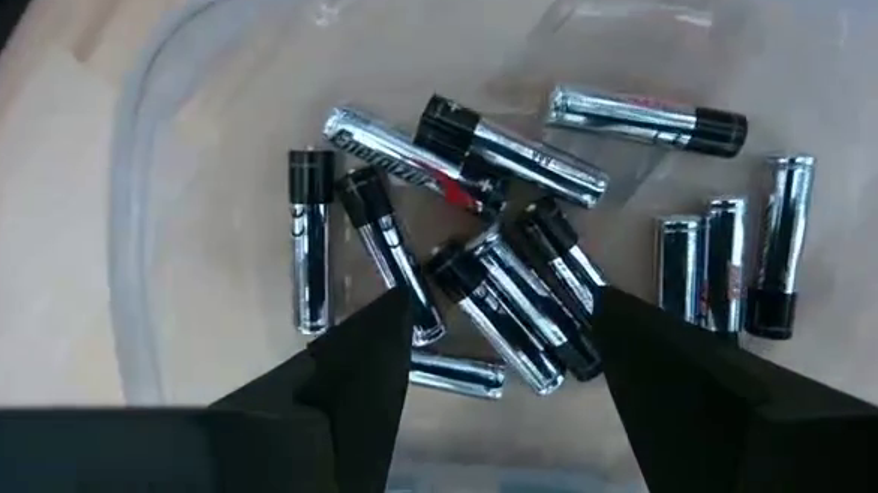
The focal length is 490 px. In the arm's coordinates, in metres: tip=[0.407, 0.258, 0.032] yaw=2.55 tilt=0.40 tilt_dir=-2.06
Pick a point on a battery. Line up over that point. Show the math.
Battery: at (704, 131)
Going straight down, the gripper lands at: (506, 307)
Gap right in the picture: about 0.048 m
Gap up in the picture: about 0.042 m
Picture right, in the arm's axes = (cos(yaw), sin(yaw)) = (cos(2.55), sin(2.55)) = (-0.830, 0.558)
Picture up, in the arm's axes = (-sin(yaw), cos(yaw)) = (-0.558, -0.830)
Move = gap right * picture right + gap up * picture up = 0.048 * (-0.830, 0.558) + 0.042 * (-0.558, -0.830) = (-0.063, -0.008) m
New position = tip + move = (0.407, 0.258) + (-0.063, -0.008) = (0.344, 0.250) m
Distance to move = sqrt((-0.063)^2 + (-0.008)^2) = 0.064 m
Lined up before the move (within 0.02 m)? 0.064 >= 0.02, so no
